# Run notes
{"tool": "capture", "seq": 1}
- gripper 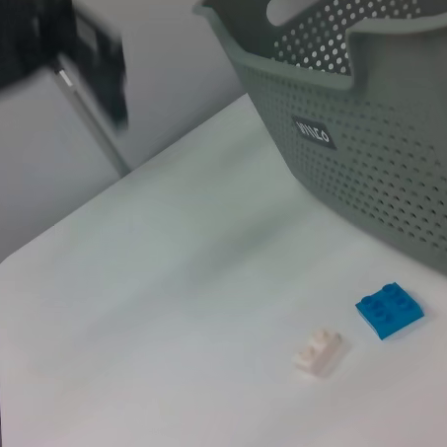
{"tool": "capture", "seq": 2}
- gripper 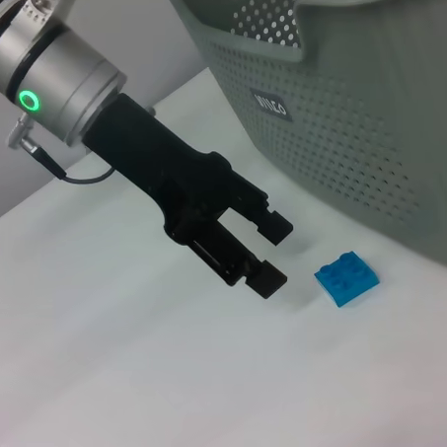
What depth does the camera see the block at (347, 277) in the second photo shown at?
395 mm or so.
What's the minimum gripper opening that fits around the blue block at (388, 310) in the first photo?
Looks like 32 mm.
